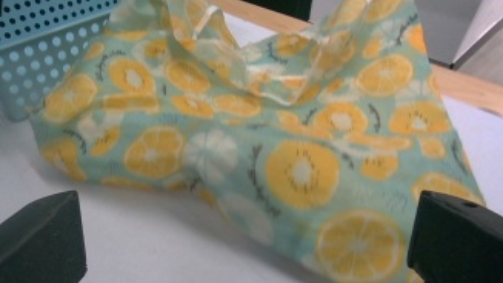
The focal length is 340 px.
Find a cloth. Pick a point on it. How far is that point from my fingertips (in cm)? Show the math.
Where the fingertips would meet: at (241, 202), depth ~ 11.2 cm
Cloth: at (274, 143), depth ~ 22.5 cm
Ahead = object depth - fingertip depth = 22.5 - 11.2 = 11.3 cm
Right of the fingertips ~ 3.1 cm
Down from the fingertips ~ -3.3 cm
Distance = sqrt(ahead**2 + right**2 + down**2) = sqrt(11.3**2 + 3.1**2 + (-3.3)**2) = 12.2 cm
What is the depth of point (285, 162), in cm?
21.8
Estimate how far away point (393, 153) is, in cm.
23.0
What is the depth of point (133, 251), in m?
0.249
